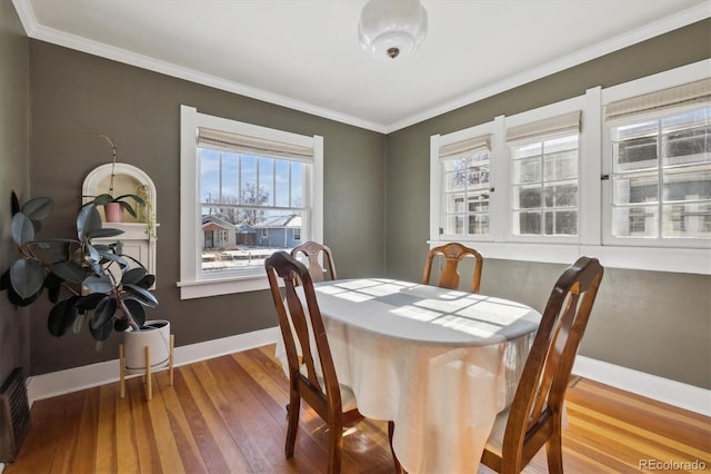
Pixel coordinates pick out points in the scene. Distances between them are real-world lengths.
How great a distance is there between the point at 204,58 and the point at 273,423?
276 cm

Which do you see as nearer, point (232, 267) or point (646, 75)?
point (646, 75)

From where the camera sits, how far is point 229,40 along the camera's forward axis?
92.1 inches

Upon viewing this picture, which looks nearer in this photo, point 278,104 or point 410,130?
point 278,104

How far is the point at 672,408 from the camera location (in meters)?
2.09

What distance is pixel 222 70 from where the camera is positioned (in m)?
2.78

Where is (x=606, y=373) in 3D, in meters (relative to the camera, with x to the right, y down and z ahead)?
(1.92, 1.04, 2.43)

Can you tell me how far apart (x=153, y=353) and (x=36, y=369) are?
811 millimetres

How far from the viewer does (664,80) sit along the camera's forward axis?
2158mm

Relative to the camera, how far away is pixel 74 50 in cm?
232

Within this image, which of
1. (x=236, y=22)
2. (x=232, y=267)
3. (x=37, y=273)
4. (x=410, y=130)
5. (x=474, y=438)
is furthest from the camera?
(x=410, y=130)

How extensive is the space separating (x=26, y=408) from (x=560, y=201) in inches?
156

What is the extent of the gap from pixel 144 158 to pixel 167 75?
75cm

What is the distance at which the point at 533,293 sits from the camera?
286 cm

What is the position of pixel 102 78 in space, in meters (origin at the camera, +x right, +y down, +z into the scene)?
(-1.93, -1.21, 2.43)

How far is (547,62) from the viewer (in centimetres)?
266

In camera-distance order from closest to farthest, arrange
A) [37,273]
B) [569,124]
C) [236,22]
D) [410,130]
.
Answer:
1. [37,273]
2. [236,22]
3. [569,124]
4. [410,130]

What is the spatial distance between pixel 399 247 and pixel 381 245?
0.90 ft

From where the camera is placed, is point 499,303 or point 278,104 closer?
point 499,303

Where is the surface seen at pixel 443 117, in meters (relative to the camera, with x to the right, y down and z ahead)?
(1.00, -1.35, 3.59)

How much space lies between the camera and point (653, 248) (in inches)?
87.1

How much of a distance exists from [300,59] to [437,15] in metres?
1.12

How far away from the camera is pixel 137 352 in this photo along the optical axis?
220 centimetres
